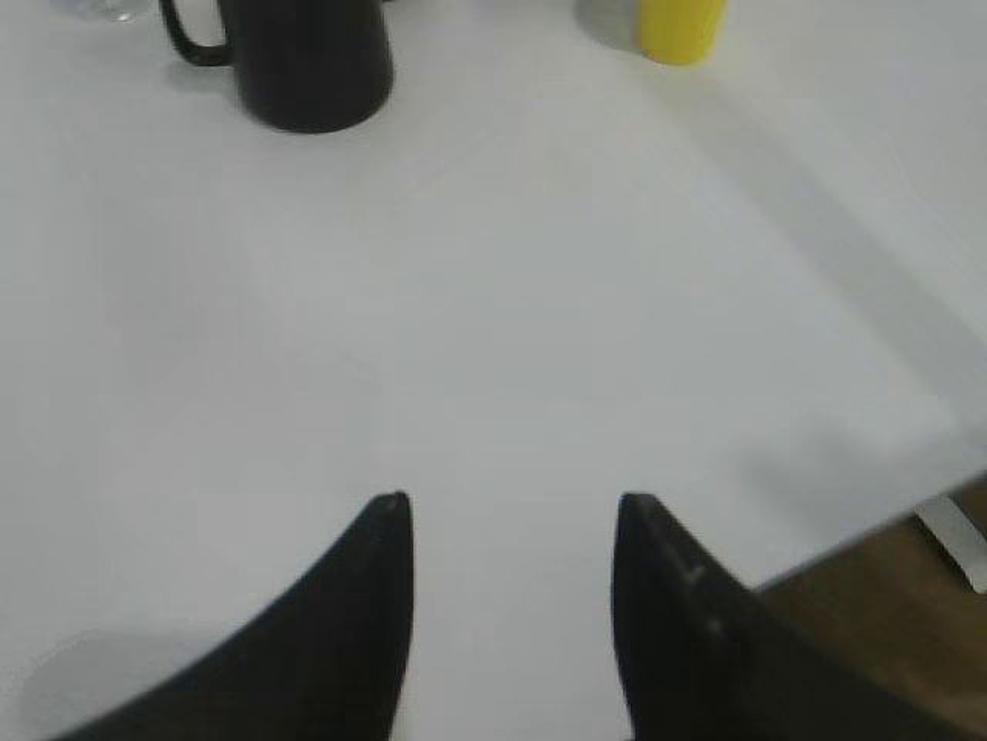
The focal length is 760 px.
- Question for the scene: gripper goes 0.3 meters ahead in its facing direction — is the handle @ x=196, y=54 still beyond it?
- Yep
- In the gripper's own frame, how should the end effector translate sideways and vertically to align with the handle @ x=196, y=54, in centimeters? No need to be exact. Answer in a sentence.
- Aligning the claw with the handle @ x=196, y=54 in the gripper frame takes 17 centimeters to the left and 7 centimeters up.
